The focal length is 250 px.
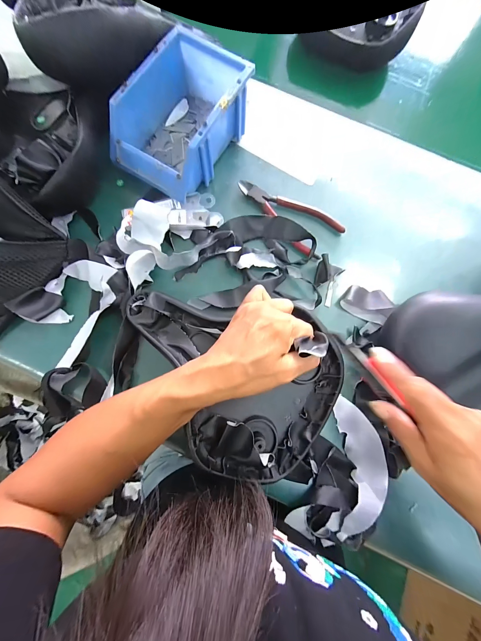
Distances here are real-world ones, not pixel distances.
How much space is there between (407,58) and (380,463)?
2.128 ft

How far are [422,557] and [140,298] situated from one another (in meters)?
0.46

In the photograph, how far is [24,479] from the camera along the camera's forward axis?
20.4 cm

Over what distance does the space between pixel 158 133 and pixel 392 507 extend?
624 mm

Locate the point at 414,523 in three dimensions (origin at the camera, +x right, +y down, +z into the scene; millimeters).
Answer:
(229, 266, 329)

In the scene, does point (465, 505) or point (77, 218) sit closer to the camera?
point (465, 505)

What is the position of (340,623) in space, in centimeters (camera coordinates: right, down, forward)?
(5.7, 17.3, 14.3)

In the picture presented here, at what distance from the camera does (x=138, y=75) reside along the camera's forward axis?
0.30 m

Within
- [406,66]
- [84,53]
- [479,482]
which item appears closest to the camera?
[479,482]

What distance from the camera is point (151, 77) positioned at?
32.0 cm

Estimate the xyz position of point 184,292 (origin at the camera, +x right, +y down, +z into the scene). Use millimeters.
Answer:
(-74, -38, 333)

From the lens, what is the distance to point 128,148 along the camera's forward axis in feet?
1.05

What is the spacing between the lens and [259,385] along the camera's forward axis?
20.1 centimetres

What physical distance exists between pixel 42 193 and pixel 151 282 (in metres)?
0.15

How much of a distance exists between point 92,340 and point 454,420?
1.222ft

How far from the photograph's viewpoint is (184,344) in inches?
10.78

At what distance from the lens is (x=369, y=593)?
0.17 metres

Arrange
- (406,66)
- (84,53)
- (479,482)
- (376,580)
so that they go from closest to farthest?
(479,482), (84,53), (406,66), (376,580)

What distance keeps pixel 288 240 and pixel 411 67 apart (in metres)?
0.41

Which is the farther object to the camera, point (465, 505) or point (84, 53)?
point (84, 53)

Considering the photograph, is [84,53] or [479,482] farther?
[84,53]

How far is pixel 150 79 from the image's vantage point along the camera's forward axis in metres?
0.32

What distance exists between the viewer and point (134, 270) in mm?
310
